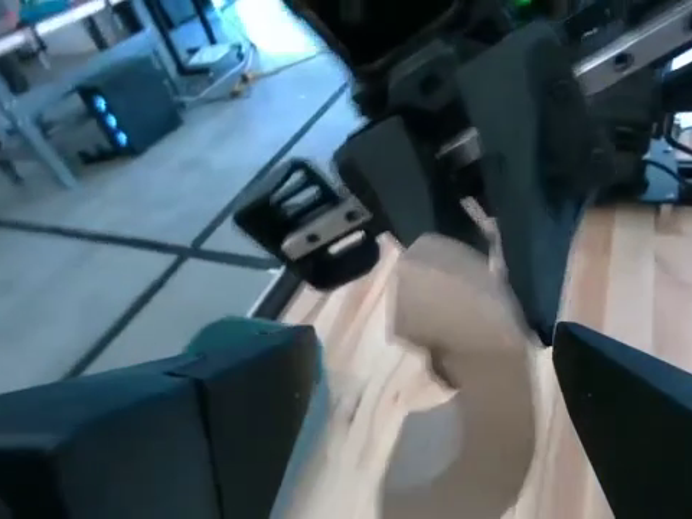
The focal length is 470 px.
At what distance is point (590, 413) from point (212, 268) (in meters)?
2.183

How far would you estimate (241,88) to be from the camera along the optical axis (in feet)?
12.418

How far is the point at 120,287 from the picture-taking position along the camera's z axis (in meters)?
2.260

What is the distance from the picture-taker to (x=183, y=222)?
100.00 inches

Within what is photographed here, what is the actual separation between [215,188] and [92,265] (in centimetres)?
74.3

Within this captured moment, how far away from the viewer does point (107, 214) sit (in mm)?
2844

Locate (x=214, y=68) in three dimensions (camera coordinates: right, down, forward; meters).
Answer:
(-1.105, -1.614, 4.067)

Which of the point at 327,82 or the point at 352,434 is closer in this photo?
the point at 352,434

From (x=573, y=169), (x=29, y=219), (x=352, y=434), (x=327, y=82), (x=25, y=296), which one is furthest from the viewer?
(x=327, y=82)

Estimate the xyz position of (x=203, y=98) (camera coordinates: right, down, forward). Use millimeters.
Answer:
(-1123, -1282, 3847)

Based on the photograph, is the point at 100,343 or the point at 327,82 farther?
the point at 327,82

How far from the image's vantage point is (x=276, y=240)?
186 mm

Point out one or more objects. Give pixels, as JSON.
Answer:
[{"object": "tan block", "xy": [450, 359]}]

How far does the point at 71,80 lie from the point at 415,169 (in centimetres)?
364.6

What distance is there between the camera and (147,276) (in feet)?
7.451

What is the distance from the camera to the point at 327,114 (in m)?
3.128

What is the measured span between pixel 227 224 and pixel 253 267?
1.431 ft

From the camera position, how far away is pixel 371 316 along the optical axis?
1.781 ft
